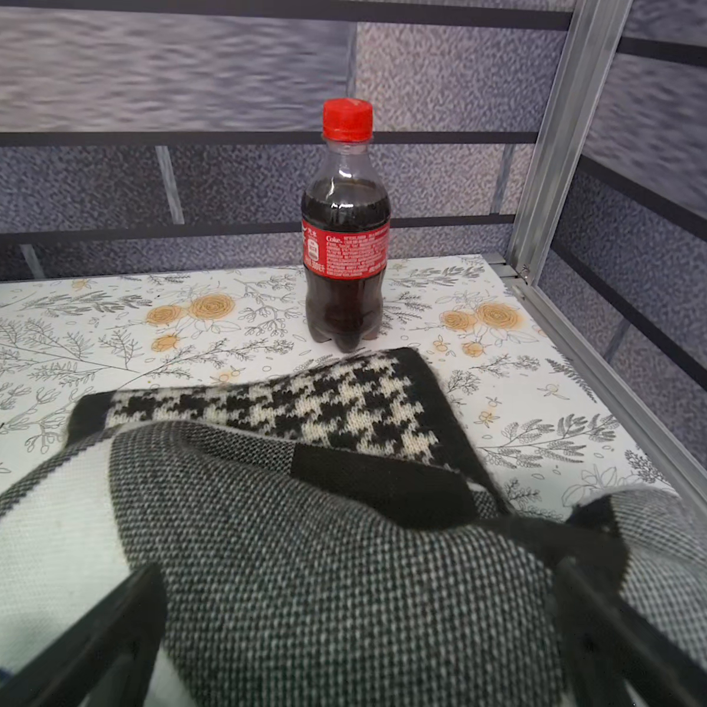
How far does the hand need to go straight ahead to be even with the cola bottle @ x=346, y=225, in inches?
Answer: 8.3 inches.
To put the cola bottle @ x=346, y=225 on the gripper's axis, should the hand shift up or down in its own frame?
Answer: Up.
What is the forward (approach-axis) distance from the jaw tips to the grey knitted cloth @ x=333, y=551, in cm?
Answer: 1.2 centimetres.
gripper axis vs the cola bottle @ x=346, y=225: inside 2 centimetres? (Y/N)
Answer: N.
